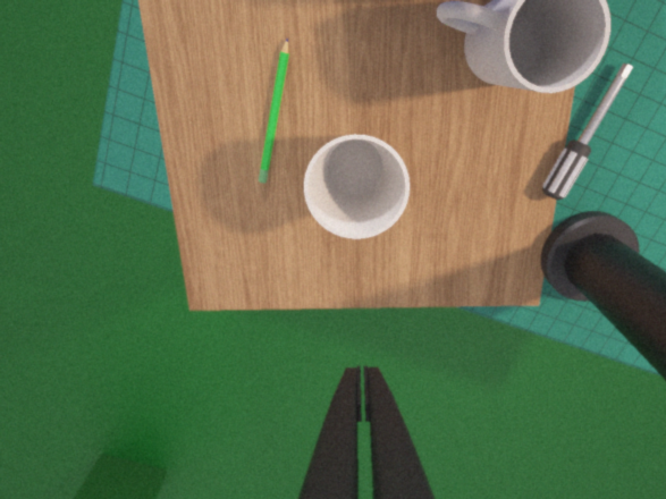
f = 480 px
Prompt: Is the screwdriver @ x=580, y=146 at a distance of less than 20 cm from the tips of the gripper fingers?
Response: No

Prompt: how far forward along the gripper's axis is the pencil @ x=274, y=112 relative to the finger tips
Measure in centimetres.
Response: Something like 33.3 cm.

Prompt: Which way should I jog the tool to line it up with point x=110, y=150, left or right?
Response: Hmm, left.

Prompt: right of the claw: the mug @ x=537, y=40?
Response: Yes

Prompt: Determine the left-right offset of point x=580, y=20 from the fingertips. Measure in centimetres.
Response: Best guess: 15.4 cm right.

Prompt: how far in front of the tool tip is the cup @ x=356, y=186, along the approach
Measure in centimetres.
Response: It's 33.7 cm.

